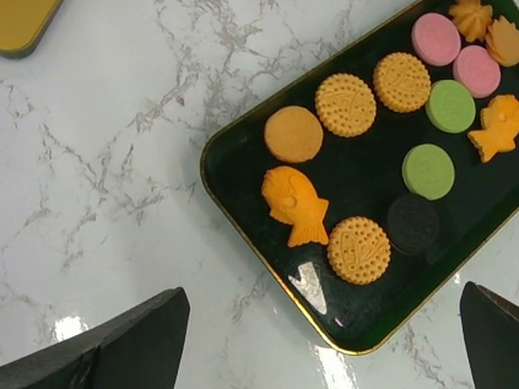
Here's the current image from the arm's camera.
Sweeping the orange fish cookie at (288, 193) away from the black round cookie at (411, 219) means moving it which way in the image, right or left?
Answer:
left
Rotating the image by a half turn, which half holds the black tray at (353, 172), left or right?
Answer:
left
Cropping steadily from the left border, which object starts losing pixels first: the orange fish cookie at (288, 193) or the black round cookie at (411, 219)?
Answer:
the orange fish cookie
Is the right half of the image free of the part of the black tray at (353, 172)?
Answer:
no
